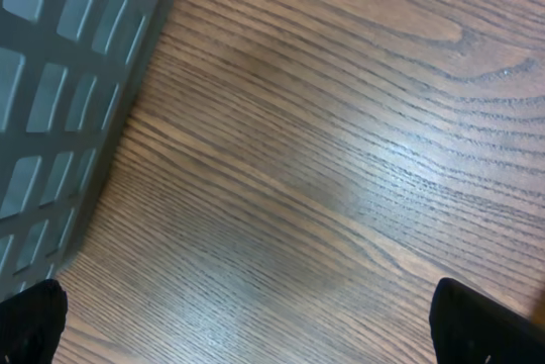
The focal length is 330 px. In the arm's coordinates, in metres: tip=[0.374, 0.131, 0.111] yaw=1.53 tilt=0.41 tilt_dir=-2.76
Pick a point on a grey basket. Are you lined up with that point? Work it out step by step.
Grey basket: at (30, 65)
Going straight down, the gripper lands at: (271, 220)
Offset right in the picture ≈ -0.083 m
Offset up in the picture ≈ 0.075 m
Picture right, in the arm's axes = (cos(yaw), sin(yaw)) = (cos(1.53), sin(1.53)) = (0.041, 0.999)
Picture up, in the arm's axes = (-sin(yaw), cos(yaw)) = (-0.999, 0.041)
Move = offset right × picture right + offset up × picture up = -0.083 × (0.041, 0.999) + 0.075 × (-0.999, 0.041) = (-0.078, -0.080) m
Target = tip + move = (0.374, 0.131) + (-0.078, -0.080) = (0.296, 0.051) m
Length of the move = √((-0.078)² + (-0.080)²) = 0.112 m
Lined up (within 0.02 m)? 0.112 ≥ 0.02, so no
